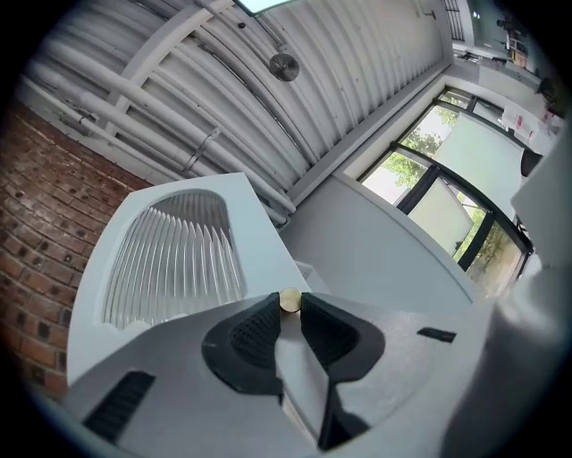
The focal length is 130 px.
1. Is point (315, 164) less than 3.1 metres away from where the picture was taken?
yes
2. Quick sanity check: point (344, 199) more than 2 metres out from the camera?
no
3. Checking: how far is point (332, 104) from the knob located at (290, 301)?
about 1.80 metres
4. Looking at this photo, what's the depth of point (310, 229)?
about 1.43 metres
